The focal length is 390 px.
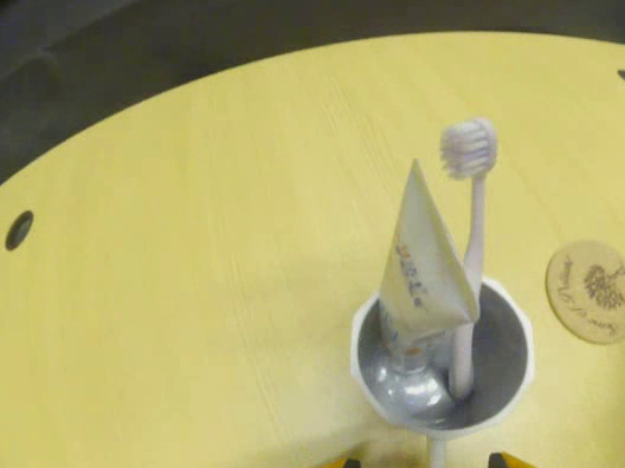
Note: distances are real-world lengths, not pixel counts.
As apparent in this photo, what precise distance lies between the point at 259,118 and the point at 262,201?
5.54 inches

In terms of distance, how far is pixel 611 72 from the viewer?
0.430 meters

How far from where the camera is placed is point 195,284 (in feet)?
1.008

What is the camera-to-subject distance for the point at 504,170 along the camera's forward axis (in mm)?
324

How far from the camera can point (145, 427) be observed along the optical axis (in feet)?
0.805

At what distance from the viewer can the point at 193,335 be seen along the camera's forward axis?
0.281 meters

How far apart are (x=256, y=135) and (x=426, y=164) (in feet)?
0.615

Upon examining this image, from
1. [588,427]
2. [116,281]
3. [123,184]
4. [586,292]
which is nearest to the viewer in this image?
[588,427]

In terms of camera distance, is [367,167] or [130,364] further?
[367,167]

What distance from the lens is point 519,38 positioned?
49.5 centimetres

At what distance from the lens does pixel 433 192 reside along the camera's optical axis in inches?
12.53

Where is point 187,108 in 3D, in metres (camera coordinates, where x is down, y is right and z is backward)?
(-0.196, -0.179, -0.467)

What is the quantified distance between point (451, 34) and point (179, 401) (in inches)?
25.48

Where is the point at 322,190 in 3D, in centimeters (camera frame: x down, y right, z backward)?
(-4.4, 0.8, -34.0)

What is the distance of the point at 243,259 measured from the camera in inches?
12.29

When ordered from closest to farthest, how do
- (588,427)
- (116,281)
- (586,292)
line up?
1. (588,427)
2. (586,292)
3. (116,281)

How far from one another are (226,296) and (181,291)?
0.147 feet

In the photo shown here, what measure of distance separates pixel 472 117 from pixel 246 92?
0.923 feet

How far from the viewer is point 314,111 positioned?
16.18 inches

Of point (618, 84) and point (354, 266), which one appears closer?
point (354, 266)

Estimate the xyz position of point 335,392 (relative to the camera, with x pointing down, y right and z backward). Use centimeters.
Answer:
(12.1, 1.1, -23.3)

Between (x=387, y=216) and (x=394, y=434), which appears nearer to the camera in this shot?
(x=394, y=434)

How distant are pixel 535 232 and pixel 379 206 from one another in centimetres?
13.8
